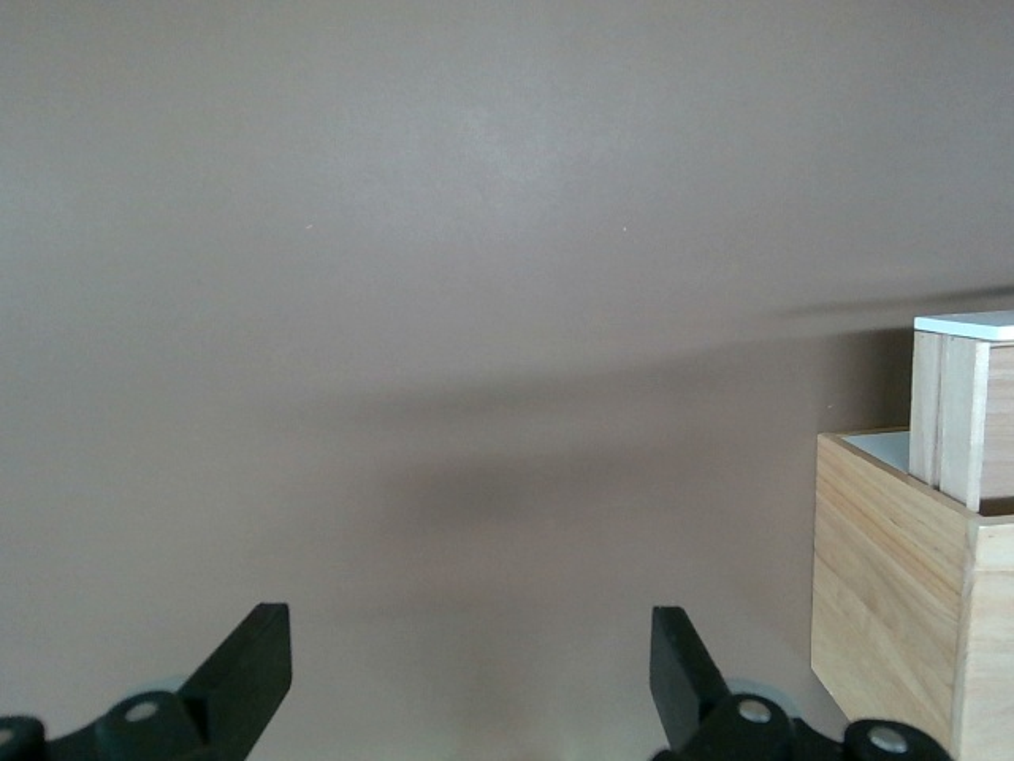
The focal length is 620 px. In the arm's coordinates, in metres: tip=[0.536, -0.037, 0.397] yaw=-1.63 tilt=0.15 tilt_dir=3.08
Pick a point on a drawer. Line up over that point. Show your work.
Drawer: pixel (949, 406)
Where the gripper would land: (500, 350)
Error right in the image ≈ 0.315 m
Error up in the image ≈ -0.021 m
Image right, in the arm's axes = (cos(yaw), sin(yaw)) = (cos(-1.63), sin(-1.63)) = (-0.059, -0.998)
Image up, in the arm's axes = (-sin(yaw), cos(yaw)) = (0.998, -0.059)
Move = error right * image right + error up * image up = 0.315 * (-0.059, -0.998) + (-0.021) * (0.998, -0.059) = (-0.040, -0.313) m
Goal = tip + move = (0.536, -0.037) + (-0.040, -0.313) = (0.496, -0.350) m
Length of the move = sqrt((-0.040)^2 + (-0.313)^2) = 0.316 m
Lined up before moving (within 0.02 m)? 0.316 >= 0.02, so no
